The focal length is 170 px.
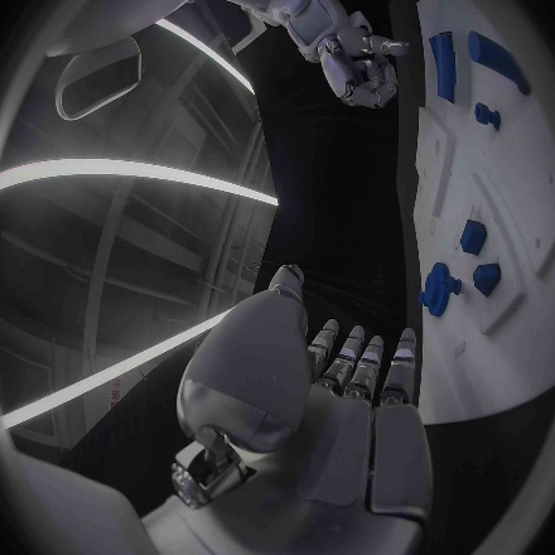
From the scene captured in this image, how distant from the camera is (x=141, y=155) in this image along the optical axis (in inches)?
61.22

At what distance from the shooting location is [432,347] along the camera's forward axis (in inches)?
6.72

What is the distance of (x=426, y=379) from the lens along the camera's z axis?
0.167 m

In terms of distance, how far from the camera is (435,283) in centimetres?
15.7

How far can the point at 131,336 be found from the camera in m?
1.782
